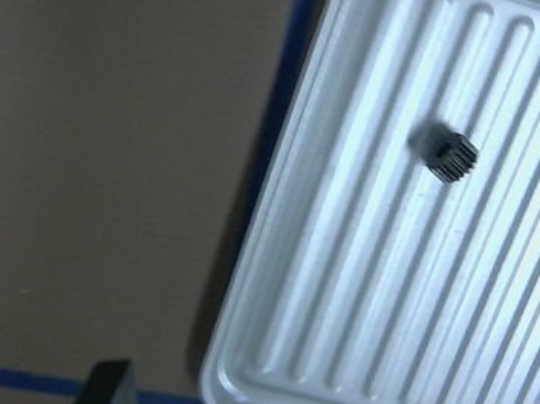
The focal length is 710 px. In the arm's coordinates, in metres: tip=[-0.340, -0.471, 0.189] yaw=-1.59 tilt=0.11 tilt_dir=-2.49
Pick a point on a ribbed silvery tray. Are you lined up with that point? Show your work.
Ribbed silvery tray: pixel (308, 256)
Spot straight below the gripper: (294, 169)
Gap right in the image ≈ 0.006 m
Gap up in the image ≈ -0.044 m
Image right, in the arm's axes = (cos(yaw), sin(yaw)) = (cos(-1.59), sin(-1.59)) = (-0.019, -1.000)
Image up, in the arm's axes = (-sin(yaw), cos(yaw)) = (1.000, -0.019)
Move = gap right × image right + gap up × image up = 0.006 × (-0.019, -1.000) + (-0.044) × (1.000, -0.019) = (-0.044, -0.005) m
Goal = tip + move = (-0.340, -0.471) + (-0.044, -0.005) = (-0.384, -0.476) m
Length of the move = √((-0.044)² + (-0.005)²) = 0.044 m
Lined up (within 0.02 m)? 0.044 ≥ 0.02, so no
